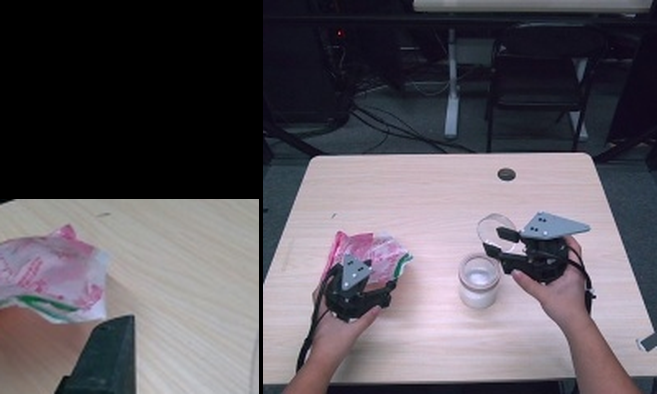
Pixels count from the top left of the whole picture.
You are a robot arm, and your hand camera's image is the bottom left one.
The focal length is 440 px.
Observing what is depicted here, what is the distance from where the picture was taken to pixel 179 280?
16.91 inches

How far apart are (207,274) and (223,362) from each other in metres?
0.12

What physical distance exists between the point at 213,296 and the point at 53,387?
0.556 feet

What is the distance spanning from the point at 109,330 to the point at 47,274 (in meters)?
0.26

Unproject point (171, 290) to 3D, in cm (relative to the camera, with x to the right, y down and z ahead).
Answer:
(4.1, -0.5, 41.9)

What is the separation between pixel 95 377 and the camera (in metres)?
0.07

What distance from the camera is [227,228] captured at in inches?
19.83

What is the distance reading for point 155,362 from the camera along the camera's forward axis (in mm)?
348

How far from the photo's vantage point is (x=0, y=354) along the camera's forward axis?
1.206 feet

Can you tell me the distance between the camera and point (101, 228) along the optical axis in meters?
0.52

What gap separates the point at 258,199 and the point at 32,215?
28.1cm

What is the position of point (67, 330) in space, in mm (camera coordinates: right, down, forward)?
(-53, 30, 386)

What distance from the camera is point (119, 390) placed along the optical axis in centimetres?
7.5

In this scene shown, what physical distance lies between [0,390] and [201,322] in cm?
17.3

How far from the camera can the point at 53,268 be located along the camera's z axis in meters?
0.35

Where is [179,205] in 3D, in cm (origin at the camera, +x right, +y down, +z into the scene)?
(6.4, -11.2, 55.0)

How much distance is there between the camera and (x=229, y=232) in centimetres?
49.6
